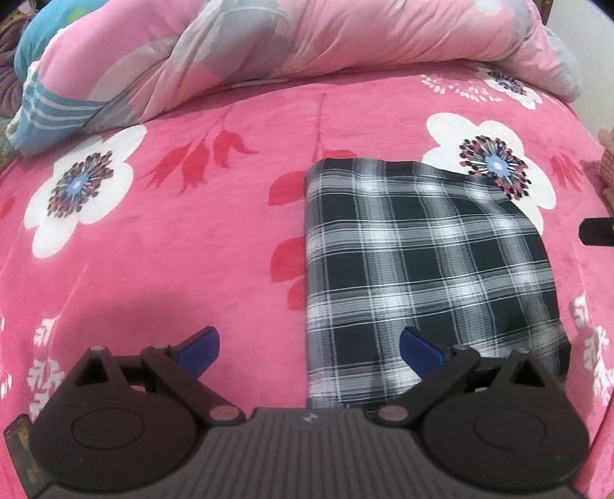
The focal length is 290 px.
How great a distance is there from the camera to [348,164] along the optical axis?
270 mm

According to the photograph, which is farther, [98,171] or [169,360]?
[98,171]

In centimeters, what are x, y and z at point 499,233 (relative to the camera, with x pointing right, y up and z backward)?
(17.6, 2.1, -22.5)

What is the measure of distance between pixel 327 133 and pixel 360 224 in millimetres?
173

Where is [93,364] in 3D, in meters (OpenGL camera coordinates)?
(-0.074, -0.037, -0.071)

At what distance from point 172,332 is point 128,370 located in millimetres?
154

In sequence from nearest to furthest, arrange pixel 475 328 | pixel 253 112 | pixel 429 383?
1. pixel 429 383
2. pixel 475 328
3. pixel 253 112

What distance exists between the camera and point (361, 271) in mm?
221

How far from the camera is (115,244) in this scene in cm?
26.4

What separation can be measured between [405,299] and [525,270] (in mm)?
123

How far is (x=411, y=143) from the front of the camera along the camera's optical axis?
0.343 m

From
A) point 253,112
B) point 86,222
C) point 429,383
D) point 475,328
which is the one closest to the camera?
point 429,383

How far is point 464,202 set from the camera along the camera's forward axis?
25.4 centimetres

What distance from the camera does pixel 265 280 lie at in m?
0.246

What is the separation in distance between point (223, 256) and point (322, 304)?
0.346 feet

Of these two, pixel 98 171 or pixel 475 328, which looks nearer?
pixel 475 328

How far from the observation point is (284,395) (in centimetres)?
19.6

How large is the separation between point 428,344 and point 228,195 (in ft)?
0.835

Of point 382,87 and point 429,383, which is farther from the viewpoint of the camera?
point 382,87

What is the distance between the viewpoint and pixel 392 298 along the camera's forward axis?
0.686 ft

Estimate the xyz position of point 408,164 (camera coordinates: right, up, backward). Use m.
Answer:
(0.102, 0.094, -0.275)

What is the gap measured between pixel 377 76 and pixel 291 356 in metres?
0.476

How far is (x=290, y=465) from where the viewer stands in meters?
0.043
